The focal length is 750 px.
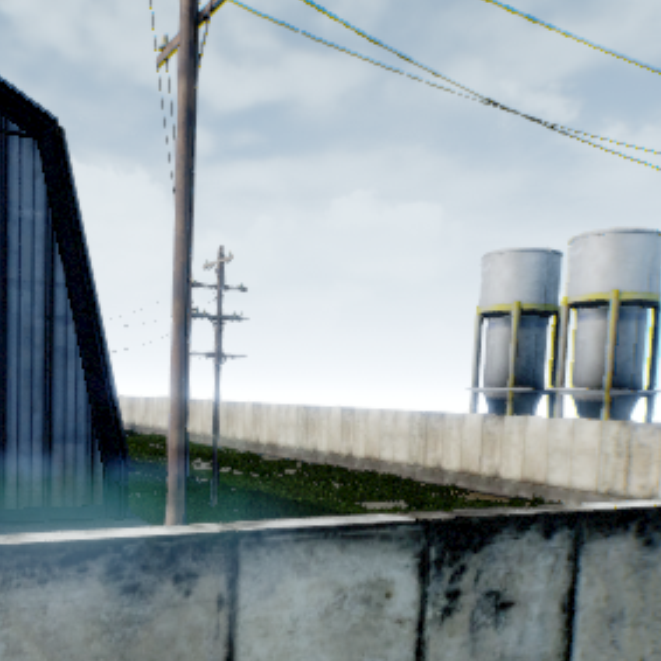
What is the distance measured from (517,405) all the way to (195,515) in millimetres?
25182

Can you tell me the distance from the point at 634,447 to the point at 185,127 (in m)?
26.7

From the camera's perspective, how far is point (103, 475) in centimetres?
2058

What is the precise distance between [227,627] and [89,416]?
18.3 metres

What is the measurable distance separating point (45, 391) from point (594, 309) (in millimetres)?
29088

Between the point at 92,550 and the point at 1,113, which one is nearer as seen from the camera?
the point at 92,550

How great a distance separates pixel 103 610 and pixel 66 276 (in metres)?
18.6

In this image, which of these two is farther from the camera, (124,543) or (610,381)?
(610,381)

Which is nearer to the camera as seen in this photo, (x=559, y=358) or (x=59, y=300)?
(x=59, y=300)

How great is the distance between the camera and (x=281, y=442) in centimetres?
5112

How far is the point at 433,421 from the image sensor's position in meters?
39.6

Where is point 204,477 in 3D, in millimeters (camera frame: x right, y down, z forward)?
(-6509, 7553, 37119)

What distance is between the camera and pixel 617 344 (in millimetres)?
39868

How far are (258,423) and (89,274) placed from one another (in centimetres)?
3447

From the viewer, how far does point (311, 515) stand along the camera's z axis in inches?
1011

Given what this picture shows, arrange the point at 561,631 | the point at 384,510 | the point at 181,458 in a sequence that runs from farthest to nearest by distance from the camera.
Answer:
the point at 384,510 > the point at 181,458 > the point at 561,631

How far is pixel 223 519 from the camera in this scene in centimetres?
2310

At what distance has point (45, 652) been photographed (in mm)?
2966

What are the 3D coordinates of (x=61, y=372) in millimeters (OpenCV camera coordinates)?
(-7603, 1164, 20199)

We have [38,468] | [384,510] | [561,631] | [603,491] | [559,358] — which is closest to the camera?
[561,631]

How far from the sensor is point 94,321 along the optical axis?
20.8 metres

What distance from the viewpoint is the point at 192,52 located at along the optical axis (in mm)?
8454

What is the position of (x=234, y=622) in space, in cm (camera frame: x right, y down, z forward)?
(-47, 145, 352)
